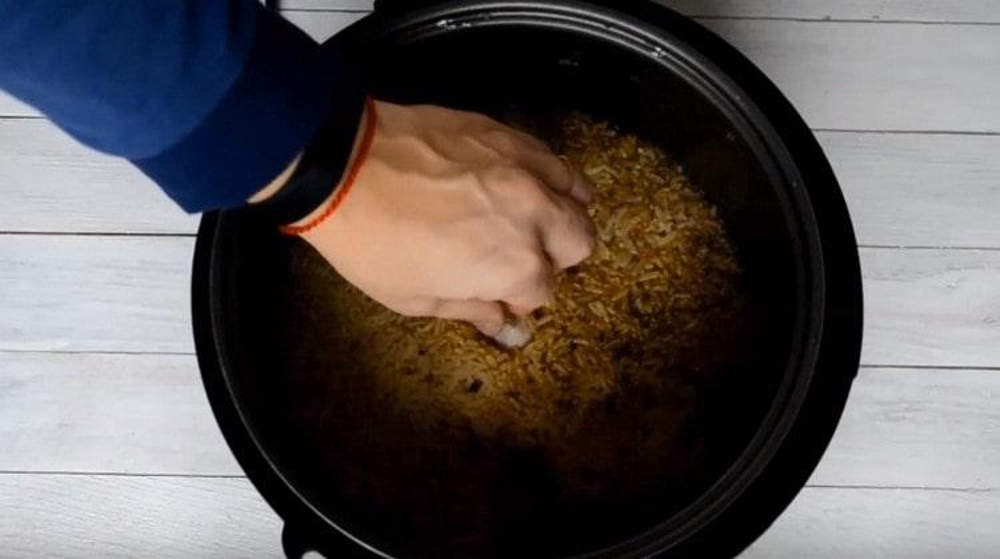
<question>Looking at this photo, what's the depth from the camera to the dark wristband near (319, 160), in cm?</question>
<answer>63.7</answer>
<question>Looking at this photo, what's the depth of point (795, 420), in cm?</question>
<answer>73.7</answer>
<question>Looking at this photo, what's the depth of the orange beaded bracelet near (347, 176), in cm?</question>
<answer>65.8</answer>
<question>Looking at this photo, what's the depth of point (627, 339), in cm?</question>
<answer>85.1</answer>
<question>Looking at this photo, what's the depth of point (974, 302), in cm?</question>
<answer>95.4</answer>
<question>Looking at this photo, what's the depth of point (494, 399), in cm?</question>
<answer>84.8</answer>
